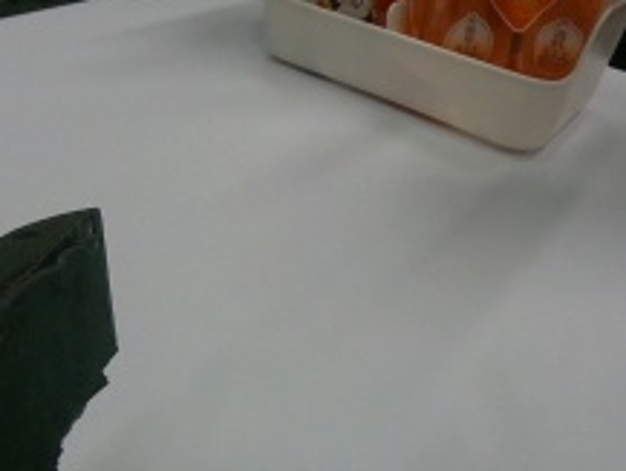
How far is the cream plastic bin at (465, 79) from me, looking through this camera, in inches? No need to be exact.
14 in

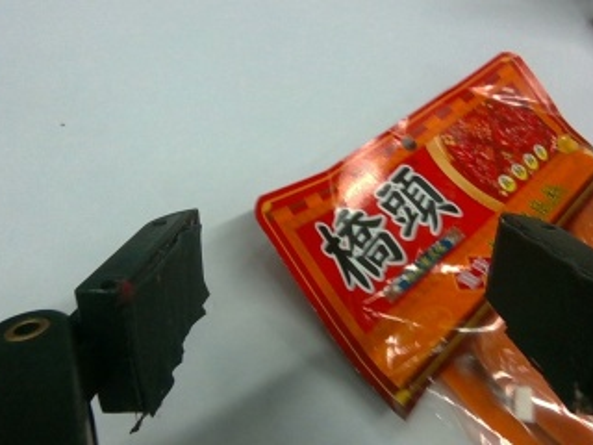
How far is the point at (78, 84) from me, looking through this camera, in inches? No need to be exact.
8 in

